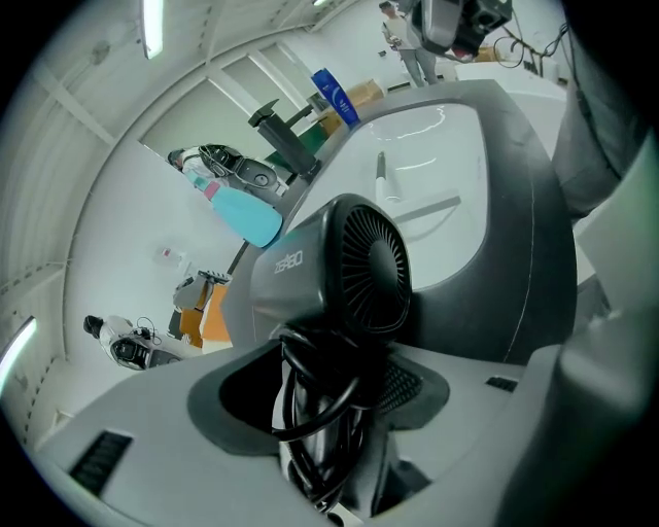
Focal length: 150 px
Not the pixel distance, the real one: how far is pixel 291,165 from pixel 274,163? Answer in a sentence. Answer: The 3D distance between pixel 291,165 and pixel 274,163 comes to 2562 millimetres.
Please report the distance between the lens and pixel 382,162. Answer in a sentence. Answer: The distance from the camera to pixel 382,162 is 342 millimetres.
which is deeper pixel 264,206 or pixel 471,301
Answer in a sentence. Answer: Of the pair pixel 264,206 and pixel 471,301, the one farther out is pixel 264,206.
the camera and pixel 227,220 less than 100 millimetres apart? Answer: no
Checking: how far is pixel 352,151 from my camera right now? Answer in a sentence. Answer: Pixel 352,151 has a depth from the camera of 359 millimetres.
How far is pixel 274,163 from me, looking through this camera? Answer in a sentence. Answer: The depth of pixel 274,163 is 2281 millimetres.
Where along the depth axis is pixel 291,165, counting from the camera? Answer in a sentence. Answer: The estimated depth of pixel 291,165 from the camera is 334 millimetres.
